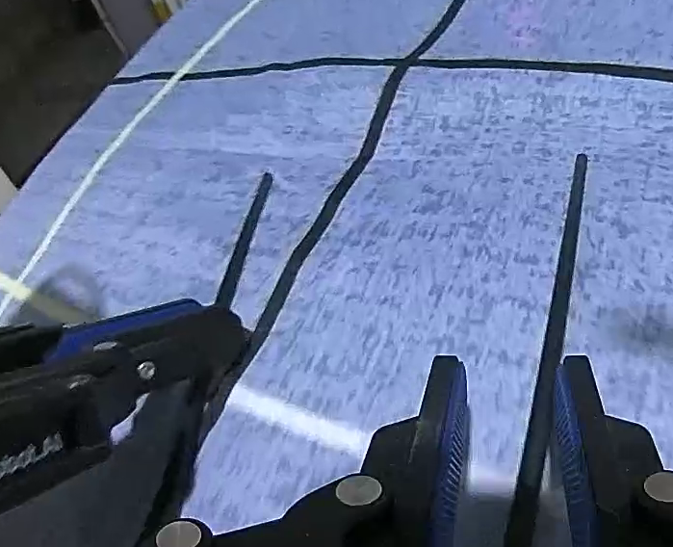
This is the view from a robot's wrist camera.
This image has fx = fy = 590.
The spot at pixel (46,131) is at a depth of 225 cm.
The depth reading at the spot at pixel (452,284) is 17 cm.
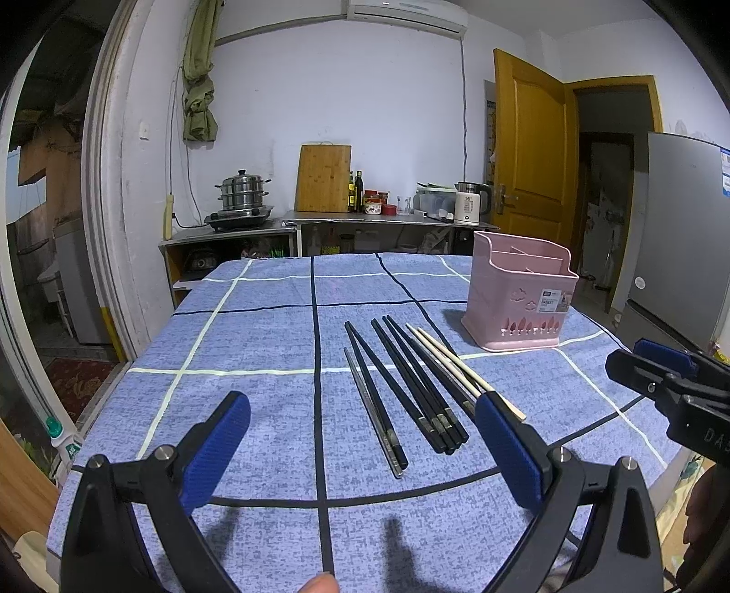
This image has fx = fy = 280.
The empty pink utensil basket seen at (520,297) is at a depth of 31 cm.
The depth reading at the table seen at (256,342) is 34 cm.
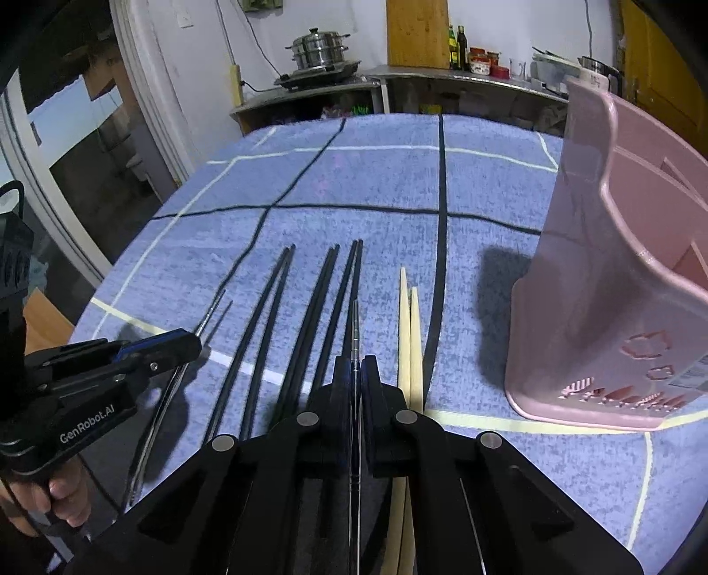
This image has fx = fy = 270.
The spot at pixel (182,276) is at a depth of 22 cm.
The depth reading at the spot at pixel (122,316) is 21 cm.
